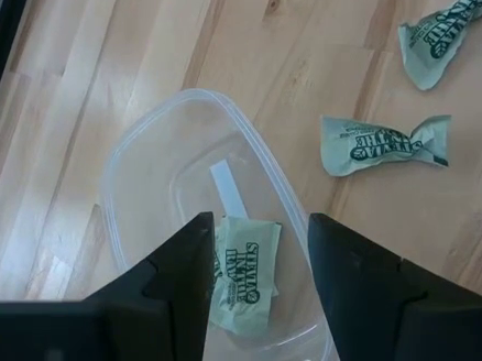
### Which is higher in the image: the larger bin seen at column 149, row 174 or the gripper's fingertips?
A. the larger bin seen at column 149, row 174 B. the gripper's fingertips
A

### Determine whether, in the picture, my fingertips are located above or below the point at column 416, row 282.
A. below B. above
B

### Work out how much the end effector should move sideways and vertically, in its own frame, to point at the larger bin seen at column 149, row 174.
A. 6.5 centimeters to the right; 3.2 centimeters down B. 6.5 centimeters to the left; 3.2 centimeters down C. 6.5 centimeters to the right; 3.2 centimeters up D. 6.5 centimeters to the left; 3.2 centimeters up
B

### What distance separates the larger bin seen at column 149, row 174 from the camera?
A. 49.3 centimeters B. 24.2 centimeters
B

